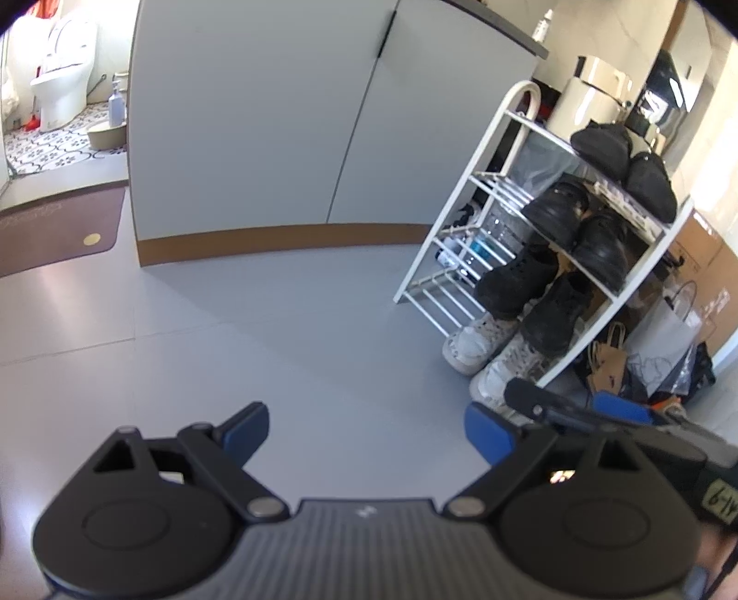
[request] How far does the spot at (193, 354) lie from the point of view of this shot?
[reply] Roughly 63.6 centimetres.
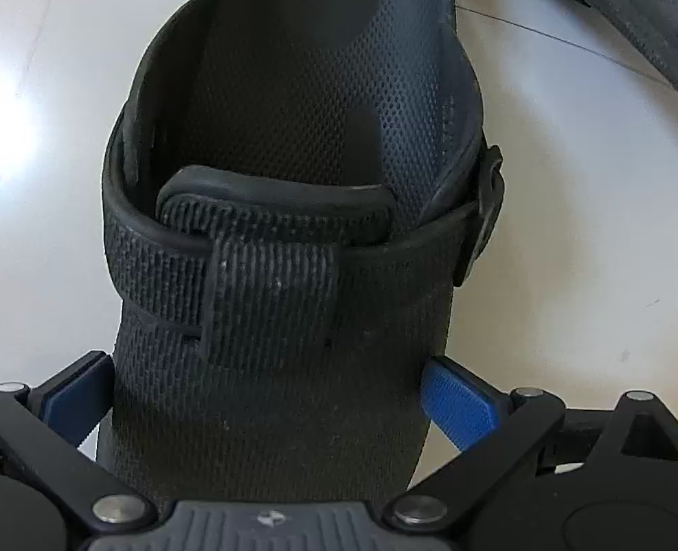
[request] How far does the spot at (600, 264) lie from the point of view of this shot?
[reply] Roughly 31.6 centimetres.
